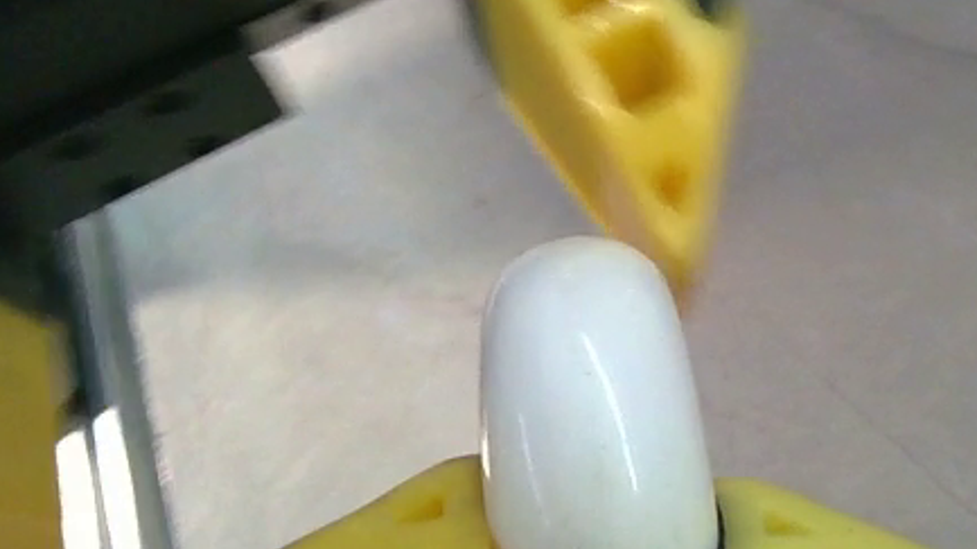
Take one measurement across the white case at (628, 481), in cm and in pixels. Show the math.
Actual size ≈ 1.9 cm
Endpoints: (483, 494), (711, 475)
Size in pixels = √((711 − 483)² + (494 − 475)²) = 229 px
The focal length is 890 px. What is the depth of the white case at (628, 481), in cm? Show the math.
Depth = focal length × actual size ÷ size in pixels = 890 × 1.9 ÷ 229 = 7.4 cm
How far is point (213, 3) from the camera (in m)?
0.137
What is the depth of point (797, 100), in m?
0.379
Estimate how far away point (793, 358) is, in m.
0.324
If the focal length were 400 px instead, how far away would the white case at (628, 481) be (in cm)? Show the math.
Depth = focal length × actual size ÷ size in pixels = 400 × 1.9 ÷ 229 = 3.3 cm
